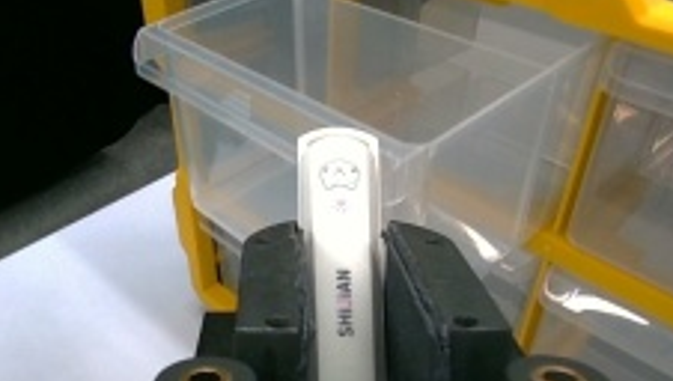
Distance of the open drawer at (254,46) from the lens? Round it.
approximately 0.27 metres
